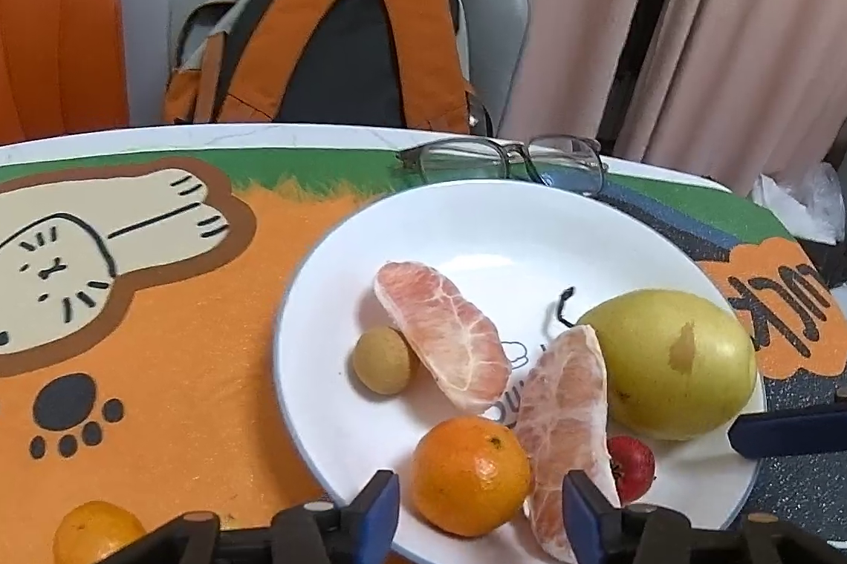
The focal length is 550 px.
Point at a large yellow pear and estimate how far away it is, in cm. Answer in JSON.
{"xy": [680, 361], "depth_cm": 19.1}
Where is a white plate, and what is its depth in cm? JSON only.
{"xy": [510, 243], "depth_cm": 27.8}
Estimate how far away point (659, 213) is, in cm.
35.8
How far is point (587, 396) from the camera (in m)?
0.195
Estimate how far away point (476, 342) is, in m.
0.220
